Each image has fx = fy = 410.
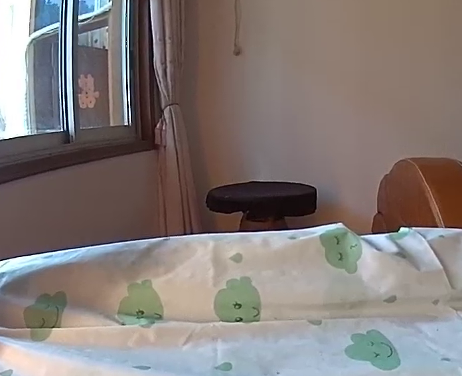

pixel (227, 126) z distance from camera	2.62 m.
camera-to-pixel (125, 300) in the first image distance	0.37 m.
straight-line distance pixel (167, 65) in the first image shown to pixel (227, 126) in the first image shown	0.58 m.
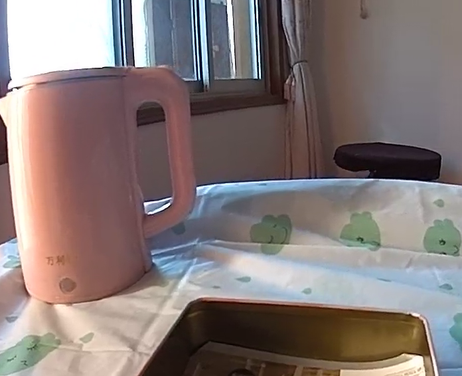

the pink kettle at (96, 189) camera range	0.36 m.
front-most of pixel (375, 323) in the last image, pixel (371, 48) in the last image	Pixel (375, 323) in the last image.
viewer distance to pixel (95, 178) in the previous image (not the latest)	1.83 m.
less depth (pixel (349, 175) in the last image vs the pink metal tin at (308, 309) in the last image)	The pink metal tin at (308, 309) in the last image.
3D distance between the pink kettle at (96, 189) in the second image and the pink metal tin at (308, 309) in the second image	0.22 m.
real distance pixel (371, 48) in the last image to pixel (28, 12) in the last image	2.01 m.
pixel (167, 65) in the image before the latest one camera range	2.28 m.
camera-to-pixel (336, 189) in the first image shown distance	2.49 m.
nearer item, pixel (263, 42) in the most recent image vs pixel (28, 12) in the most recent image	Pixel (28, 12) in the most recent image.
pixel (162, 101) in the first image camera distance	2.34 m.
